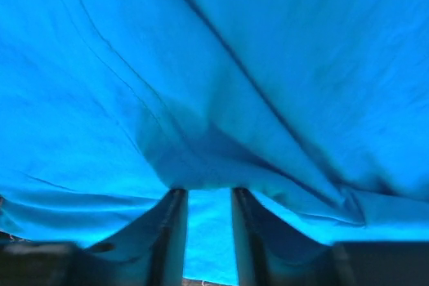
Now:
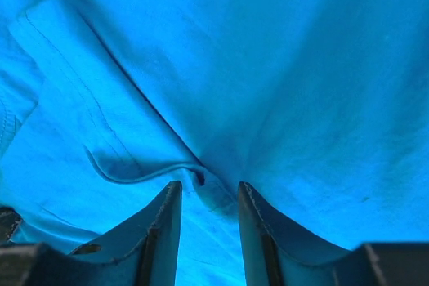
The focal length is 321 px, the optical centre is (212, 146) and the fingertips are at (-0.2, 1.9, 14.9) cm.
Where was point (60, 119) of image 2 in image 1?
[31, 39]
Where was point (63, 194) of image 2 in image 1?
[55, 151]
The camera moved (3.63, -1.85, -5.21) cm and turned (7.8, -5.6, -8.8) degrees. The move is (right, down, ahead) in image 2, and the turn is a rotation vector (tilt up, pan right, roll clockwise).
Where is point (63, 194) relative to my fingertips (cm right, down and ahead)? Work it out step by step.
In image 1: (55, 151)
Lens distortion: small
Corrected for the turn = (55, 151) rotated by (-7.8, 5.6, 8.8) degrees = (89, 173)
Disparity in x = 89 - 63 = 26 px
Pixels from centre = 89 - 212 = -123 px
Depth = (focal length * move right - pixels from centre * move ahead) / disparity = (321 * 3.63 - (-123) * (-5.21)) / 26 = (1165.23 - 640.83) / 26 = 524.4 / 26 = 20.2 cm
Right of the camera = (x - centre x) * depth / focal length = (63 - 212) * 20.2 / 321 = -9.4 cm
Down from the camera = (y - centre y) * depth / focal length = (194 - 146) * 20.2 / 321 = 3.0 cm
Offset = (right, down, depth) - fingertips = (-9.4, 3.0, 20.2) - (-0.2, 1.9, 14.9) = (-9.2, 1.1, 5.3) cm
Would closing now pinch that exact spot? no
